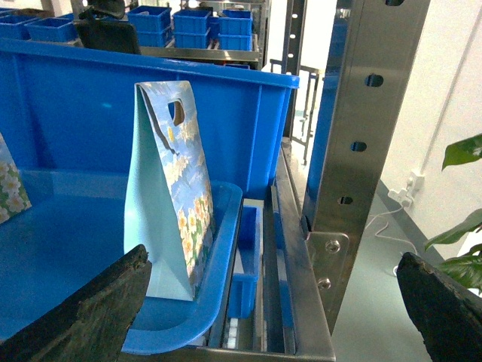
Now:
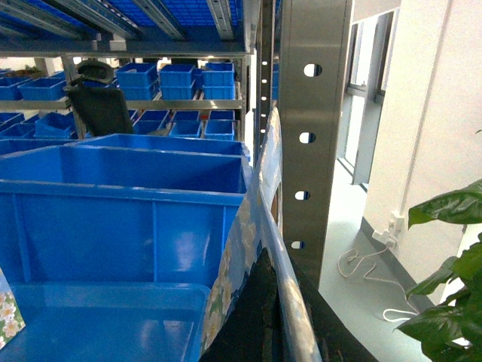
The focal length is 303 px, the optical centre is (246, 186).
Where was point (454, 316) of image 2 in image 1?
[478, 265]
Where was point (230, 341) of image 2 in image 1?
on the gripper
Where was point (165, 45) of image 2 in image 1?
out of view
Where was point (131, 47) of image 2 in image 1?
out of view
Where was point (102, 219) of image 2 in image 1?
[116, 96]
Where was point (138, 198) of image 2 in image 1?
[160, 70]
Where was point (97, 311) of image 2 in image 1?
[109, 201]
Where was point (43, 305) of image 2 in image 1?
[50, 192]
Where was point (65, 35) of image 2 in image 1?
out of view
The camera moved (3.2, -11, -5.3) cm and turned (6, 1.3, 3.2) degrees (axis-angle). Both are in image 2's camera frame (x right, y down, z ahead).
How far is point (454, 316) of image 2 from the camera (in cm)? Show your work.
In image 1: (478, 265)
Lens distortion: small
With the camera's turn undone = (478, 265) rotated by (-6, -1.3, -3.2) degrees = (479, 285)
Disparity in y = 285 - 316 = -31 px
Pixels from centre = 285 - 186 = 99 px
Depth = (focal length × move down - pixels from centre × move ahead) / disparity = (303 × (-11) - 99 × (-5.3)) / (-31) = (-3333 - (-524.7)) / (-31) = -2808.3 / (-31) = 90.6 cm
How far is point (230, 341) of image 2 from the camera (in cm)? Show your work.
In image 1: it moves with the camera, so can't triangulate
Depth by eye ≈ 6.2 cm
